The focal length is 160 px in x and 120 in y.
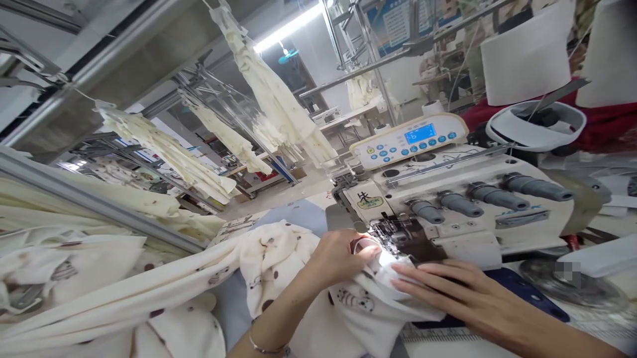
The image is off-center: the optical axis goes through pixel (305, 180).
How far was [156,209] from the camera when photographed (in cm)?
64.1

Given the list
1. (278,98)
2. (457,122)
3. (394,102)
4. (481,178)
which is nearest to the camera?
(481,178)

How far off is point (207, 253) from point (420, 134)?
0.52 m

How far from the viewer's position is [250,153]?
1.54 meters

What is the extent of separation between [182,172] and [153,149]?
0.24 m

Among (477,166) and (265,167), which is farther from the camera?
(265,167)

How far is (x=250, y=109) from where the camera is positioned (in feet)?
7.78

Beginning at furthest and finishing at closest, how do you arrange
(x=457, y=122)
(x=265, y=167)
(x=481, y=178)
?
(x=265, y=167) → (x=457, y=122) → (x=481, y=178)

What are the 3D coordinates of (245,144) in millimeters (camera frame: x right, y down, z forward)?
(-548, -431, 1430)

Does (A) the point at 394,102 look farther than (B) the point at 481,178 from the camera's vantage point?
Yes

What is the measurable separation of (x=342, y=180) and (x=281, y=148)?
279.1cm

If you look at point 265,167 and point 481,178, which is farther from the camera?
point 265,167

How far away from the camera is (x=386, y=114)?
6.735ft

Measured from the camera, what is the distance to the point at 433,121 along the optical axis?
0.22 metres

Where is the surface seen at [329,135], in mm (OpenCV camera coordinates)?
(351, -865, 2286)

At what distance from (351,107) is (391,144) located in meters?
2.74

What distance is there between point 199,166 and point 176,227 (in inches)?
23.95

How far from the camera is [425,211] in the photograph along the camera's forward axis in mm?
178

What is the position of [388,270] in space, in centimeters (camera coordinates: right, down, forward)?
(11.0, 16.1, 20.8)

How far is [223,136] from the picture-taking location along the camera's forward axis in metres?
1.34

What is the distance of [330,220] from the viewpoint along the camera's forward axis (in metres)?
0.36

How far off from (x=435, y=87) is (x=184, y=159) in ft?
9.41

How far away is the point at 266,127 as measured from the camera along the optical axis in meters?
2.61
